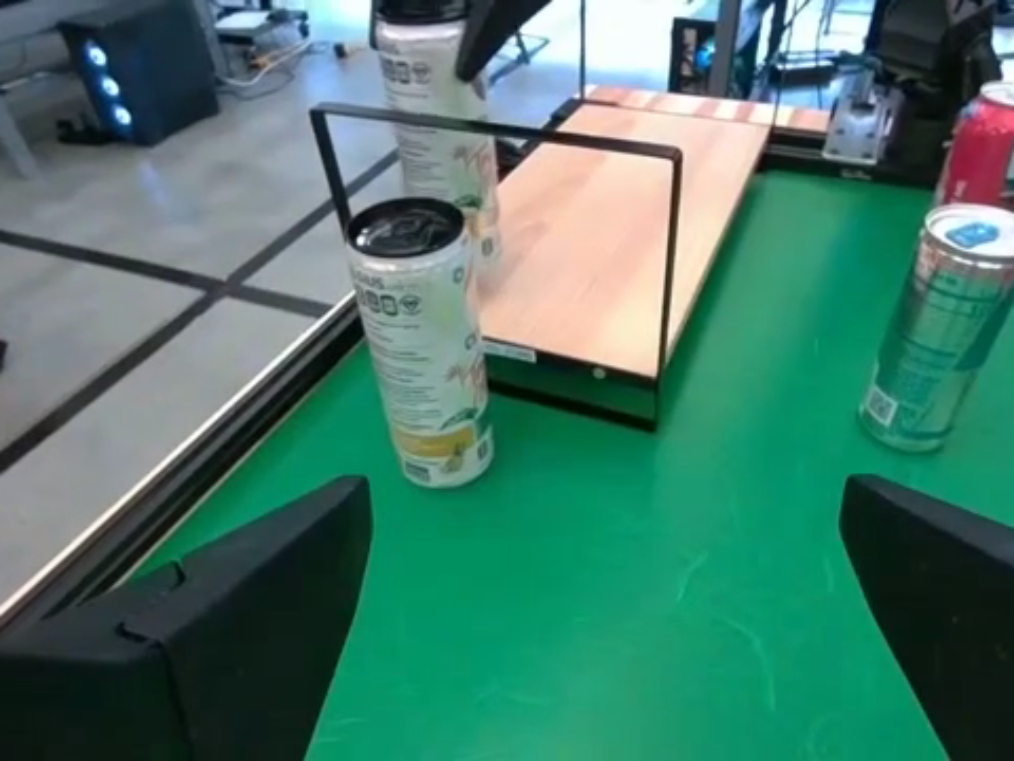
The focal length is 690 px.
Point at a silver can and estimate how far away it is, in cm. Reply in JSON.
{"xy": [977, 242], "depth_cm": 33.0}
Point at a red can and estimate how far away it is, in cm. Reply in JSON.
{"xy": [1010, 123], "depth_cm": 48.4}
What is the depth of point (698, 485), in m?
0.391
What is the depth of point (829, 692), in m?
0.300
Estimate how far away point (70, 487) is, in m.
1.346
